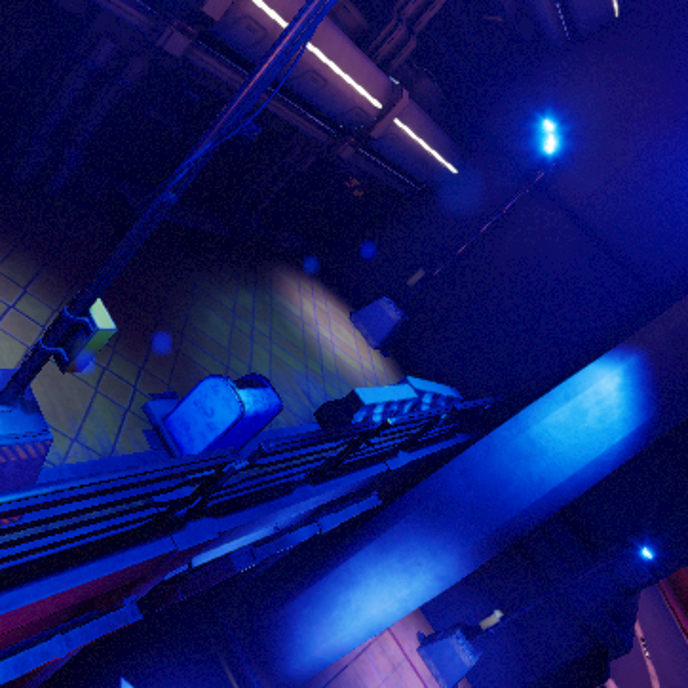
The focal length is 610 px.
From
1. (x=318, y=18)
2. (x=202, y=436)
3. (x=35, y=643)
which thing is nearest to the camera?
(x=318, y=18)

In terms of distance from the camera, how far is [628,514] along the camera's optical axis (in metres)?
15.8

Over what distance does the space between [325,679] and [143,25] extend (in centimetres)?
1242

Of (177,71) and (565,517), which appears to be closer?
(177,71)

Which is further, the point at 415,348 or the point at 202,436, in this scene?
the point at 415,348

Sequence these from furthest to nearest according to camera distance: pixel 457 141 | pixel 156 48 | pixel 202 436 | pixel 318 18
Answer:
pixel 457 141 → pixel 156 48 → pixel 202 436 → pixel 318 18

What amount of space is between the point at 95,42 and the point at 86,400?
4695 mm

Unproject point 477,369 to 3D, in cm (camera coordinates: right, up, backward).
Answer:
(331, -59, -1664)

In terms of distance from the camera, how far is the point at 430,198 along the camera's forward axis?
1613 centimetres

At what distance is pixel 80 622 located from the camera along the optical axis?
4799 mm

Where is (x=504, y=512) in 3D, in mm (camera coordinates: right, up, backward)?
(2448, -2635, -10513)

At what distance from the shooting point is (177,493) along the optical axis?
20.2ft

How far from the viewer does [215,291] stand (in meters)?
10.9

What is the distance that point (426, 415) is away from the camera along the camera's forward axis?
31.4 feet

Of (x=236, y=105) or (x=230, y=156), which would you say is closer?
(x=236, y=105)

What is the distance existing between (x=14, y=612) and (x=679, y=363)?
1087cm

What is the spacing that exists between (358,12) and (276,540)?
8.81 m

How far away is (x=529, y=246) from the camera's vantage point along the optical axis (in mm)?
15103

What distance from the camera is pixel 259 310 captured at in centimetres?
1182

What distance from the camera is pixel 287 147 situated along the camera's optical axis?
11.8 m

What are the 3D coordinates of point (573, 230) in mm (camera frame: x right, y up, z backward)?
(5136, 2686, -14937)

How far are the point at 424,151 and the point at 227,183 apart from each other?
15.0 feet

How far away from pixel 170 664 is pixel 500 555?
29.7ft
